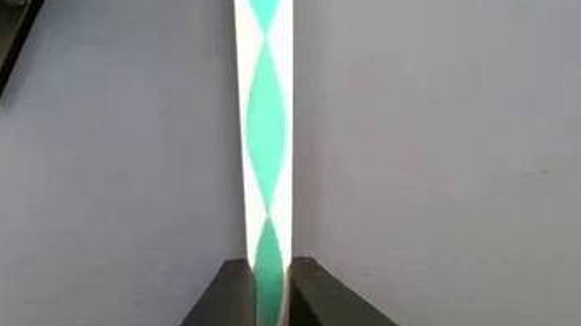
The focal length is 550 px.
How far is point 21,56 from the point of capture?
118 mm

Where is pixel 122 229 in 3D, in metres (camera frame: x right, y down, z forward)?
(-0.036, 0.014, 0.114)

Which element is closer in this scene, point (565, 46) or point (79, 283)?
point (79, 283)

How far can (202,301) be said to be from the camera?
83 mm

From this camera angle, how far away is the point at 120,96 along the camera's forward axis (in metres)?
0.120

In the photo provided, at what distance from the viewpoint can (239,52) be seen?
12.3cm

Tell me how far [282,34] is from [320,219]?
0.041 metres

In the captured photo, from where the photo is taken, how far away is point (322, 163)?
0.403 feet

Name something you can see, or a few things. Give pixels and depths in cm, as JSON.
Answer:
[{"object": "slim utensil", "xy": [261, 52], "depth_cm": 12.3}, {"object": "patterned utensil", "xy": [266, 244], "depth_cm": 11.4}]

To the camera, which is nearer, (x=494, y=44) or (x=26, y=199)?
(x=26, y=199)

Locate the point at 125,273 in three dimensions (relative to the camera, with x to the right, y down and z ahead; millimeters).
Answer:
(-35, 23, 112)

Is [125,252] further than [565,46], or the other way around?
[565,46]

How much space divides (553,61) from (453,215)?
4.3 cm

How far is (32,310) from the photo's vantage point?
0.108 metres

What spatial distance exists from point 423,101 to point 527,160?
0.026 metres

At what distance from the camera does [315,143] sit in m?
0.124

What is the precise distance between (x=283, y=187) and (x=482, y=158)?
4.5 centimetres

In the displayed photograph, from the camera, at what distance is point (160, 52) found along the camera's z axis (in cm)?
12.3
